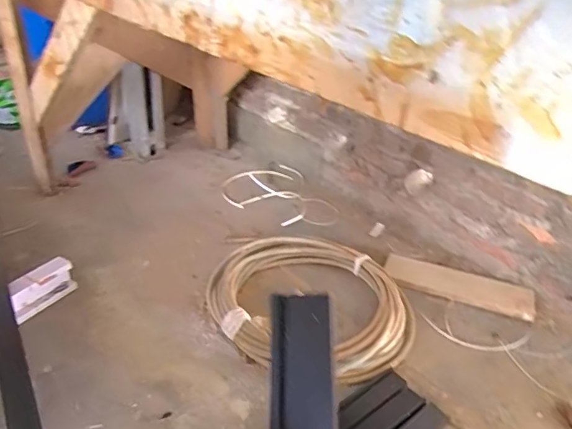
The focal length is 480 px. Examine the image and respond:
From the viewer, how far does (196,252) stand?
1.252m

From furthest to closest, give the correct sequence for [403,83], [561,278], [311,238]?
[311,238] > [561,278] > [403,83]

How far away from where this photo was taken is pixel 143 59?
1488mm

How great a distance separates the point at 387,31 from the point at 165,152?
1.409 metres

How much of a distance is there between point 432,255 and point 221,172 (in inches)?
29.29

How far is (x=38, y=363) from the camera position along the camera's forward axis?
92.2 centimetres

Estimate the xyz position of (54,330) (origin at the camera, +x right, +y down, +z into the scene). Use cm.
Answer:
(-47.9, 24.1, 100.1)

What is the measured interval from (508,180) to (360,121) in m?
0.510

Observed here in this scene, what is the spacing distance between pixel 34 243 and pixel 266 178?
713 mm

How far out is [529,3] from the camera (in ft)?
0.994

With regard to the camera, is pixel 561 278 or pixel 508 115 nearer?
pixel 508 115

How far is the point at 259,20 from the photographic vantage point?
0.503 meters

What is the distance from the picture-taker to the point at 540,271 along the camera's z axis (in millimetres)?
1172

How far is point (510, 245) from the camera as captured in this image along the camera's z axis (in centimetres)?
120.3

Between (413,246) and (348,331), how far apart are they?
17.00 inches

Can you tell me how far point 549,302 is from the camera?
114.8cm

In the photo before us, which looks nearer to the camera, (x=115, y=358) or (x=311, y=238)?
(x=115, y=358)

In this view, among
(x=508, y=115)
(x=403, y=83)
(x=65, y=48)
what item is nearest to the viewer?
(x=508, y=115)

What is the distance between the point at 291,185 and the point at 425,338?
76.1 centimetres

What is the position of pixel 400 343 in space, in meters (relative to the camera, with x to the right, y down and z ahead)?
(0.239, 0.269, 1.010)

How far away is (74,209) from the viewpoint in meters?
1.378

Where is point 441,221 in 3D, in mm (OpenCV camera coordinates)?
(422, 19, 1312)

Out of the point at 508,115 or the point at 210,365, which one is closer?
the point at 508,115
